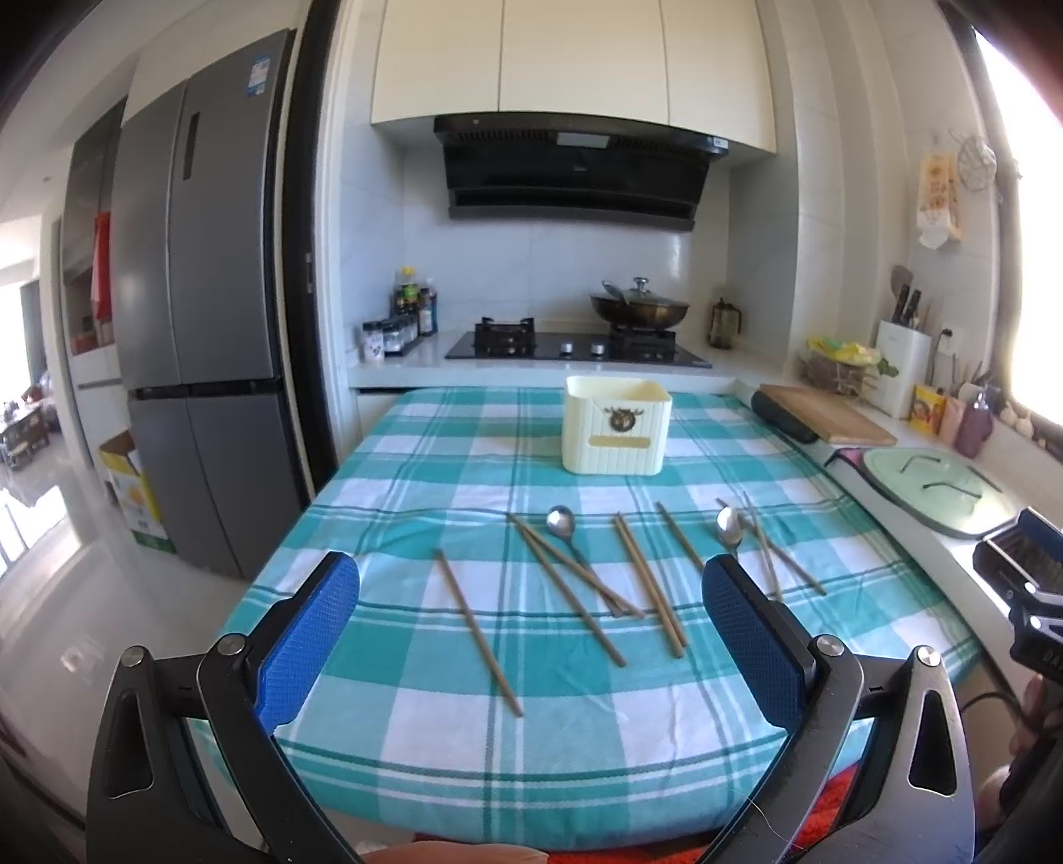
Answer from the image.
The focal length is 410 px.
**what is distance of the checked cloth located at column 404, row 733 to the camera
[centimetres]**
Depth: 24.0 centimetres.

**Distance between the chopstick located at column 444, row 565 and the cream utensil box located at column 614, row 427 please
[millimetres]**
312 millimetres

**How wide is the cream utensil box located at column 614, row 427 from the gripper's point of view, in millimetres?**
It measures about 157 millimetres.

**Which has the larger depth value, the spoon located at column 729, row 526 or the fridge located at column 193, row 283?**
The fridge is further.

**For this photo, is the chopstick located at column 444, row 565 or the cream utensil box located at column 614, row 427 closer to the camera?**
The chopstick, it seems.

